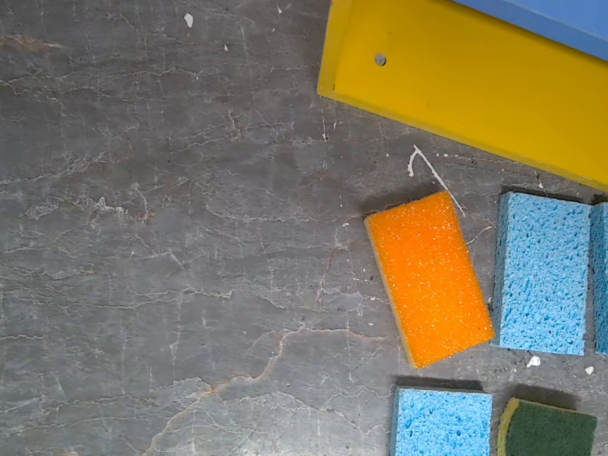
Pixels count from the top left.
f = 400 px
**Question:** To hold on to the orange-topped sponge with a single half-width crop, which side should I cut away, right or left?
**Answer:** left

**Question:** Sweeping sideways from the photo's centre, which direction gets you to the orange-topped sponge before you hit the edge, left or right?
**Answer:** right

